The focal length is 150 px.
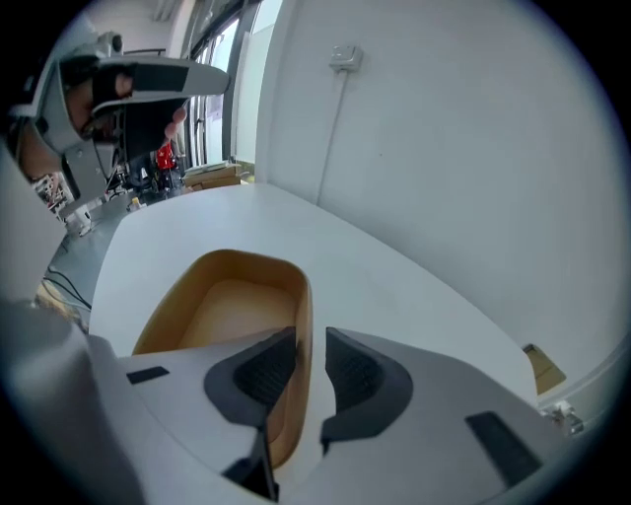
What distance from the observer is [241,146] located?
1.139 meters

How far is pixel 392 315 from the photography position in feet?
0.722

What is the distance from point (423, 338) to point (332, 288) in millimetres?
176

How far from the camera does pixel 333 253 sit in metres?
0.315

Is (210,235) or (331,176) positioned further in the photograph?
(331,176)

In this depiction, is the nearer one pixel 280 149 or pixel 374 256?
pixel 374 256

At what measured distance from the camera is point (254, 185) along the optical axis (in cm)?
59.5

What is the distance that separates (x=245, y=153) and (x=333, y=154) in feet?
3.788

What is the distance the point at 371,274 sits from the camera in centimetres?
28.5

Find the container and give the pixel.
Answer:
(232,301)

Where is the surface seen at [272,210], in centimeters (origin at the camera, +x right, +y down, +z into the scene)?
(-11.9, -12.6, 42.4)

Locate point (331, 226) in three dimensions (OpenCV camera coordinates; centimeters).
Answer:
(5.2, -7.4, 40.4)

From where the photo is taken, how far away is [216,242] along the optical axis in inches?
10.93

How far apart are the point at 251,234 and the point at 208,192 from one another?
0.359 metres

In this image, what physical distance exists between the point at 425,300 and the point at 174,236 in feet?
1.831

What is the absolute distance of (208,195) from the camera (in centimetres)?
45.6

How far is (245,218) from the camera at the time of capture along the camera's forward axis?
36.6 centimetres

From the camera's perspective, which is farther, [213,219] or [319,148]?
[319,148]
